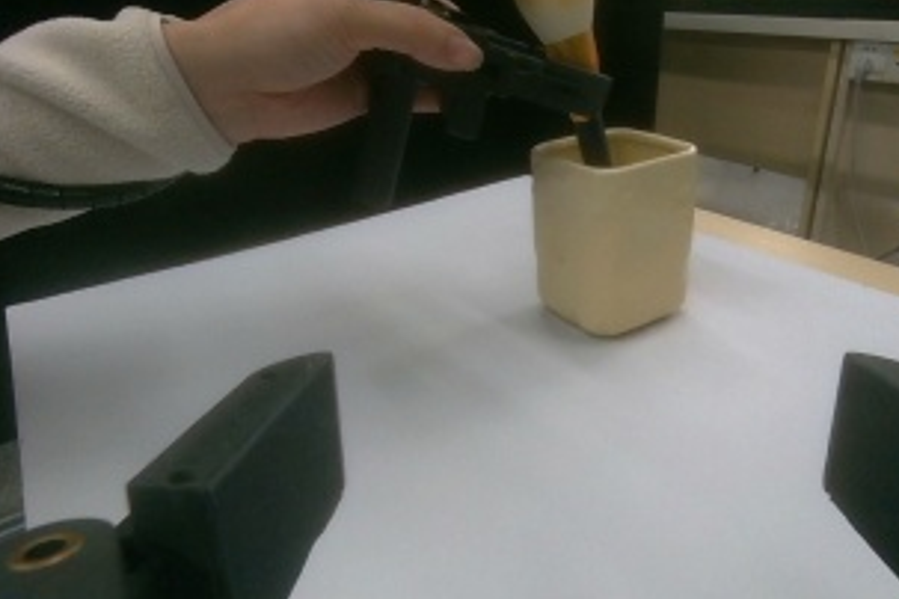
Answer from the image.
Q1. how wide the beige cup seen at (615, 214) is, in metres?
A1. 0.095 metres.

